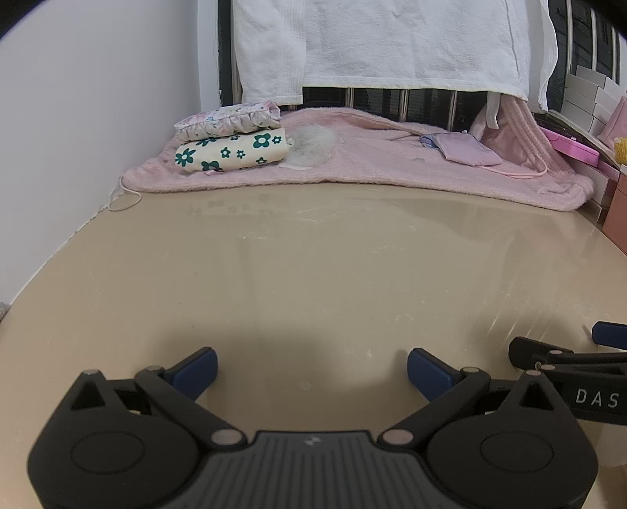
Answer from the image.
[request] How far into the scene is the pink fleece blanket at column 372, row 168, counting from the camera?
[reply] Roughly 14.6in.
[request] How far into the scene is point column 316, row 181, counting from the camera?
[reply] Roughly 14.3in.
[request] How far into the scene is the beige worktop at column 314, row 274, counting from the camera?
[reply] Roughly 8.6in.
